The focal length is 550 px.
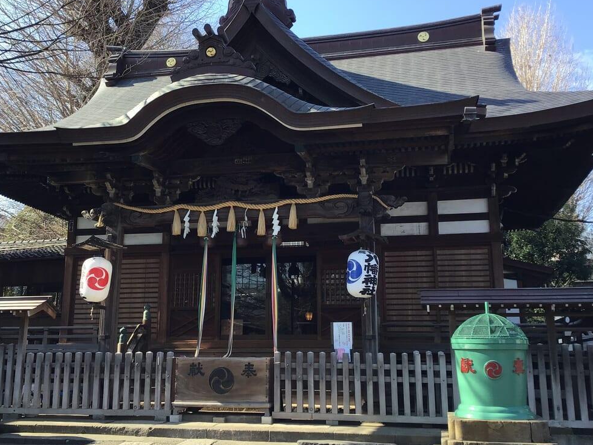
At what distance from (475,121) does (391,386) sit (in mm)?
3935

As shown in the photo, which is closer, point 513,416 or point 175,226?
point 513,416

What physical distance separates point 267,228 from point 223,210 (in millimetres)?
877

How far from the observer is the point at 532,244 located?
1932cm

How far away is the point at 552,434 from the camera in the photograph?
6.89 metres

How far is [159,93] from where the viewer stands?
827 centimetres

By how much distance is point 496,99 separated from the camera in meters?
9.87

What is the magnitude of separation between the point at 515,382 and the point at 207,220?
5.13 meters

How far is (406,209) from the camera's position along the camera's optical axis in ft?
33.2

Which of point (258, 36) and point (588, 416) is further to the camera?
point (258, 36)

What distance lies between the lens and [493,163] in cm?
950

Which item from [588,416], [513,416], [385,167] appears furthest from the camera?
[385,167]

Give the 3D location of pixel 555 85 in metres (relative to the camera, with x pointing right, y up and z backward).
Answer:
(11.97, 6.34, -25.91)

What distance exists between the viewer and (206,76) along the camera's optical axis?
27.9 ft

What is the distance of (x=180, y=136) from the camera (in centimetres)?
915

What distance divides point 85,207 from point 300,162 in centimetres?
538

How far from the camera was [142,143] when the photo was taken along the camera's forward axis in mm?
8522

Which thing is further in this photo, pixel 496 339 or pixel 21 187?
pixel 21 187

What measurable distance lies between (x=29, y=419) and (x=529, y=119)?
343 inches

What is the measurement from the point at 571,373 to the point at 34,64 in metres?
9.04

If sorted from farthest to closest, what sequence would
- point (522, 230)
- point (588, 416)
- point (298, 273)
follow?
point (522, 230) > point (298, 273) > point (588, 416)

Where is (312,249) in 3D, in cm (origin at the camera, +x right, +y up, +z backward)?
(29, -50, -1043)

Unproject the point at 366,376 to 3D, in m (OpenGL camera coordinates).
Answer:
(0.93, -2.04, -7.35)
